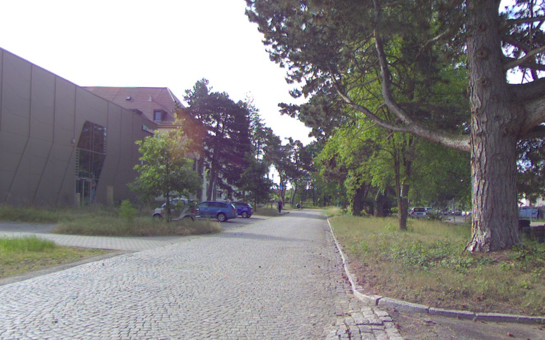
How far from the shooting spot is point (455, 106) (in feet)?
55.6

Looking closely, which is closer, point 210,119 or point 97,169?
point 97,169

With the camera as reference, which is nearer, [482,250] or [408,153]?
[482,250]

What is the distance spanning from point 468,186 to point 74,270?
838 cm

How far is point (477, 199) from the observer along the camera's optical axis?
9289 mm

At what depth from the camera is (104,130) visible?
4222 cm

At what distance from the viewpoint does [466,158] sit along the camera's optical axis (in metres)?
9.64

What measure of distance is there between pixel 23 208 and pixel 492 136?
22.2 m

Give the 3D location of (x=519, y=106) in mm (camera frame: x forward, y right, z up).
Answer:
(9104, 5180, 1272)

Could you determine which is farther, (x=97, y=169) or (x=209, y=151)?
(x=209, y=151)

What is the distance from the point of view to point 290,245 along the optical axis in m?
14.6

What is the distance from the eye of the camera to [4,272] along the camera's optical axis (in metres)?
8.26

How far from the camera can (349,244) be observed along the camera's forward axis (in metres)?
13.7

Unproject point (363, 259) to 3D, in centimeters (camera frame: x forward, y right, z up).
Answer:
(1023, 217, -205)

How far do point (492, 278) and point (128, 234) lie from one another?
13676 millimetres

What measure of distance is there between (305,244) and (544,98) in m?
8.60

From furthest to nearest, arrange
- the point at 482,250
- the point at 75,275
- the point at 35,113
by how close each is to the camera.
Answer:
the point at 35,113 > the point at 482,250 > the point at 75,275

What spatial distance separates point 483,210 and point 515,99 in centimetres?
243

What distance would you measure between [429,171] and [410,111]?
27.1 feet

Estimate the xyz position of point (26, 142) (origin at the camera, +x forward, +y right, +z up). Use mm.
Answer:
(31013, -16897, 1822)

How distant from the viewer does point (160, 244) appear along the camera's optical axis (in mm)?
13700

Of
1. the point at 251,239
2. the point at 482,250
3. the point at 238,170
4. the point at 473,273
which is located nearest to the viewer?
the point at 473,273

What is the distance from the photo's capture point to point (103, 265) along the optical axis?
30.1 ft
